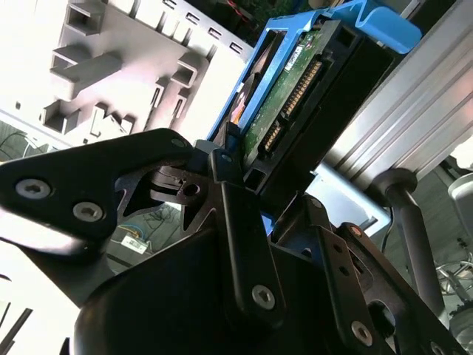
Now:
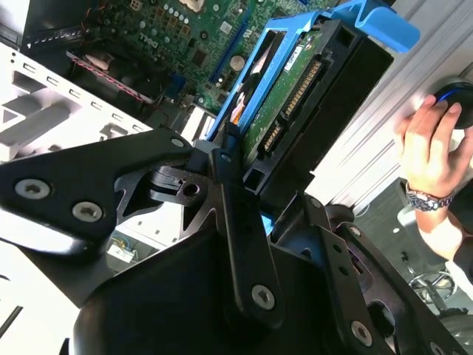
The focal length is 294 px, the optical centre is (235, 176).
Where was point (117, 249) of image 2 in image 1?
[130, 240]
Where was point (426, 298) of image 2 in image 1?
[447, 289]
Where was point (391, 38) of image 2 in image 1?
moved
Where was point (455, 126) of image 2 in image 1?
out of view
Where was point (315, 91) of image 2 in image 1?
moved
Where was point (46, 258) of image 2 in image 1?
on the gripper
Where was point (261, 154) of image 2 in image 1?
moved
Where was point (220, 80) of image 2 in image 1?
hidden
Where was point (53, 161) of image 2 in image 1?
on the gripper
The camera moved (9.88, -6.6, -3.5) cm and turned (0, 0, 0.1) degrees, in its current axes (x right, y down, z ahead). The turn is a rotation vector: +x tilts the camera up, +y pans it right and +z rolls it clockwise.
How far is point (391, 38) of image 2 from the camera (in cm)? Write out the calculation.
In image 1: it moved, so can't triangulate
Depth by eye ≈ 10.0 cm
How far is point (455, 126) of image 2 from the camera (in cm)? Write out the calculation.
In image 1: out of view, so can't triangulate
Depth by eye ≈ 39.7 cm
